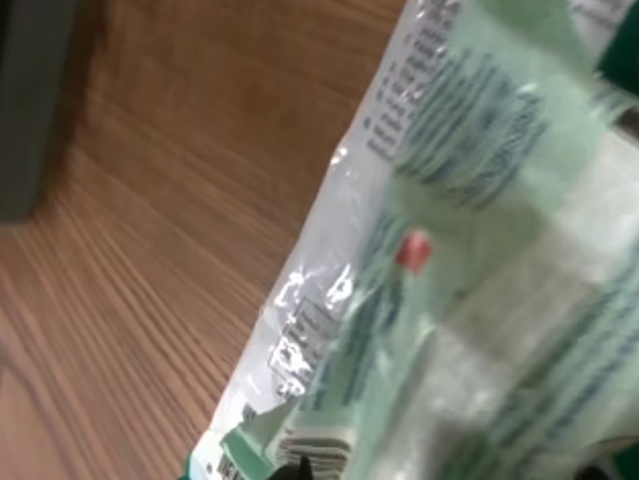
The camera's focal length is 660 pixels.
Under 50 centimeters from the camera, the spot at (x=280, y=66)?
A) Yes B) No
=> A)
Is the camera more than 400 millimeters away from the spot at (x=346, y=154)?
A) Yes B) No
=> B)
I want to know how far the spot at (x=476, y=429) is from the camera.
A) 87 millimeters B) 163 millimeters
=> A)
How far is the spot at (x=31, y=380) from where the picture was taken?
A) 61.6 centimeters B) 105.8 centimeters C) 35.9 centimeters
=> C)
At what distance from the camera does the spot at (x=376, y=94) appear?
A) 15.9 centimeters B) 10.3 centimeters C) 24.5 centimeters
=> A)
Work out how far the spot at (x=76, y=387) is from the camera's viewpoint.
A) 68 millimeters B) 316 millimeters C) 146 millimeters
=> B)
